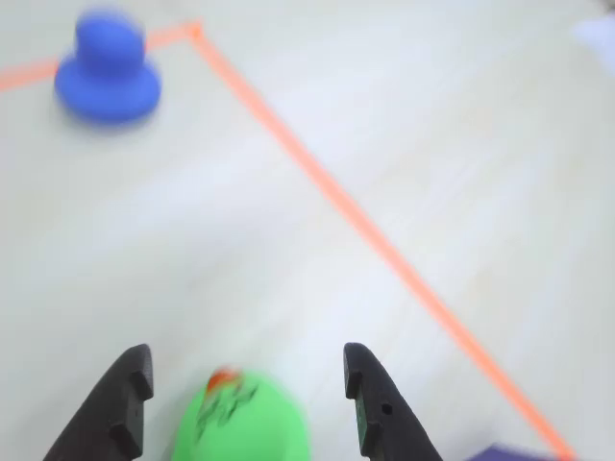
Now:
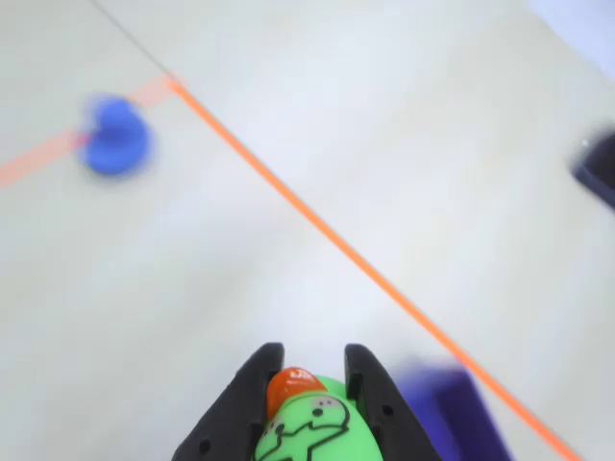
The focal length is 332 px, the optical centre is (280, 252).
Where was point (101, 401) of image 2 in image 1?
[68, 388]
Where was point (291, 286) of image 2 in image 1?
[336, 279]
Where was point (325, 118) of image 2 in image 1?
[391, 98]
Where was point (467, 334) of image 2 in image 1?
[547, 374]
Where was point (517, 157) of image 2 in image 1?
[593, 182]
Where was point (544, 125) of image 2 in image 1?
out of view
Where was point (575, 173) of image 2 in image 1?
out of view
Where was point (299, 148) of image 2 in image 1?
[359, 124]
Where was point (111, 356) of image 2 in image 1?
[94, 328]
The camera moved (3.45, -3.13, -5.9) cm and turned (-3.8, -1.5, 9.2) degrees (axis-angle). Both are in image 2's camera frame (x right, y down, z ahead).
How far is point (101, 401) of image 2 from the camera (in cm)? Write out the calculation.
Same point in image 1: (68, 388)
Lens distortion: small
Corrected for the turn = (68, 388) rotated by (3.8, 1.5, -9.2) degrees = (107, 391)
Shift in y = 391 - 401 = -10 px
Pixels from centre = 391 - 252 = 139 px
Depth = (focal length · move down - pixels from centre · move ahead) / shift = (332 · (-3.13) - 139 · (-5.9)) / (-10) = (-1039.16 - (-820.1)) / (-10) = -219.06 / (-10) = 21.9 cm
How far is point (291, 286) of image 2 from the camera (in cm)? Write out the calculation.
Same point in image 1: (336, 279)
Lens distortion: small
Corrected for the turn = (336, 279) rotated by (3.8, 1.5, -9.2) degrees = (347, 247)
Shift in x = 347 - 291 = 56 px
Pixels from centre = 347 - 280 = 67 px
Depth = (focal length · move right - pixels from centre · move ahead) / shift = (332 · 3.45 - 67 · (-5.9)) / 56 = (1145.4 - (-395.3)) / 56 = 1540.7 / 56 = 27.5 cm
